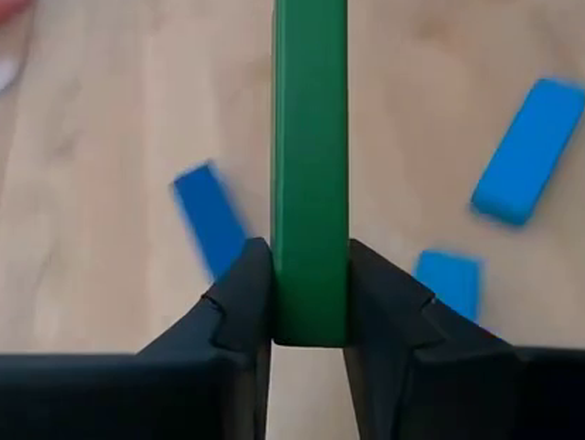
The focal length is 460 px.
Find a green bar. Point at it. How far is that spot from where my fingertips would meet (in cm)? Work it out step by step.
Where the fingertips would meet: pixel (298, 269), depth ≈ 11.0 cm
Green bar: pixel (311, 142), depth ≈ 9.2 cm
Forward = object depth - fingertip depth = 9.2 - 11.0 = -1.8 cm
Right of the fingertips ≈ 0.1 cm
Down from the fingertips ≈ -2.9 cm
Straight-line distance = √(forward² + right² + down²) = √((-1.8)² + 0.1² + (-2.9)²) = 3.4 cm
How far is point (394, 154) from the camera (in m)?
0.238
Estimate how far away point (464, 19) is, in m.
0.271
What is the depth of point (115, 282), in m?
0.236
